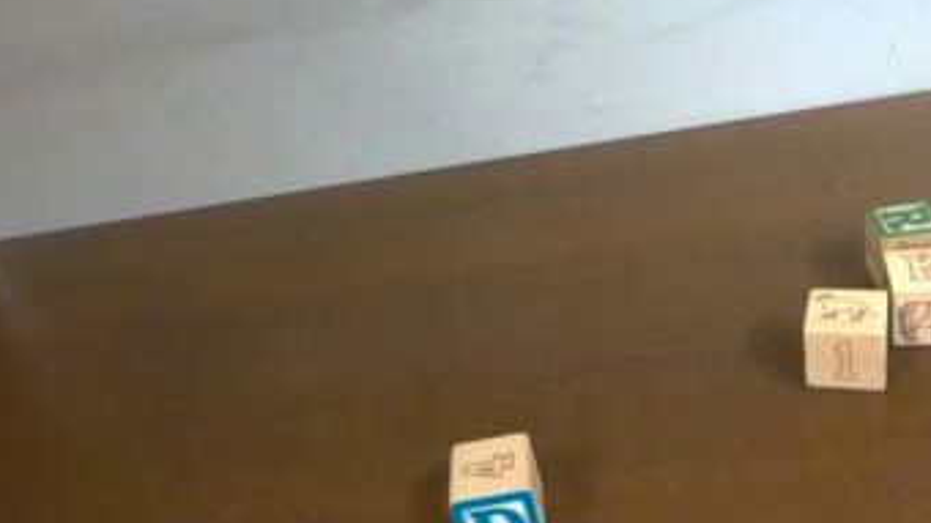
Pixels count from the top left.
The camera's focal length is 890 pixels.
How wide should I open the fingers to get around the pale wooden block near (847, 313)? Give it in centimeters. Round it. -> 3 centimeters
Estimate the camera's range to the pale wooden block near (847, 313). Give it in centimeters. Round it. -> 35 centimeters
